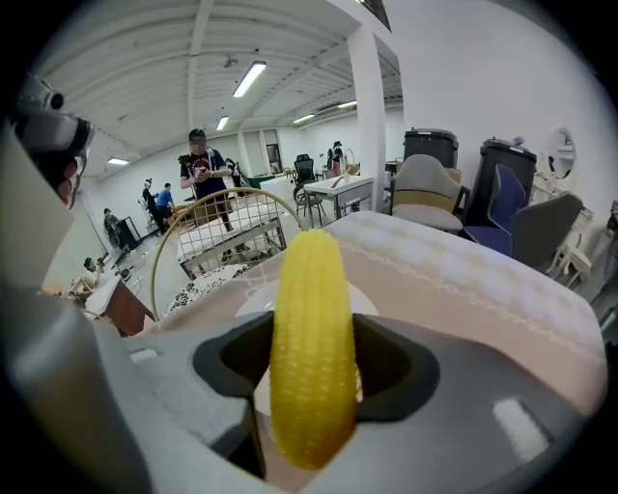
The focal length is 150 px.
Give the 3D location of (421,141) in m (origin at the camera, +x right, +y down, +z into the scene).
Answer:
(1.096, -1.030, 1.094)

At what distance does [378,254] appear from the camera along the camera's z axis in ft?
0.714

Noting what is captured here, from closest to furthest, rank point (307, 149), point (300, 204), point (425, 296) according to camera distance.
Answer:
point (425, 296), point (300, 204), point (307, 149)

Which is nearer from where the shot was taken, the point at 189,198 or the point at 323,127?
the point at 189,198

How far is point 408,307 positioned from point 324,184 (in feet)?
4.932

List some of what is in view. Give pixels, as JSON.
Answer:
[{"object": "corn cob", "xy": [310, 339]}]

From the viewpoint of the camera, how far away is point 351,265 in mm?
205

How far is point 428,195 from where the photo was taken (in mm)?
896

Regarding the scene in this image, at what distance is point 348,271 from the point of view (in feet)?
0.646

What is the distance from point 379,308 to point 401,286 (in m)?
0.046

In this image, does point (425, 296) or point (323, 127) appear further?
point (323, 127)

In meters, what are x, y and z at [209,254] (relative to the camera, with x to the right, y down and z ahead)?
(-0.593, 0.065, 0.725)

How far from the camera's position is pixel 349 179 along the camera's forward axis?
1.350m

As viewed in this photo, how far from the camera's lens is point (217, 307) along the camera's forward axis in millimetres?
164

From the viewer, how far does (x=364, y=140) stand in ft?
4.599

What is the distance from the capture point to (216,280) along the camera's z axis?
44.4 centimetres

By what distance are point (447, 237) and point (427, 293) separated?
0.161 meters

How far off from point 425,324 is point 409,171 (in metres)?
1.126
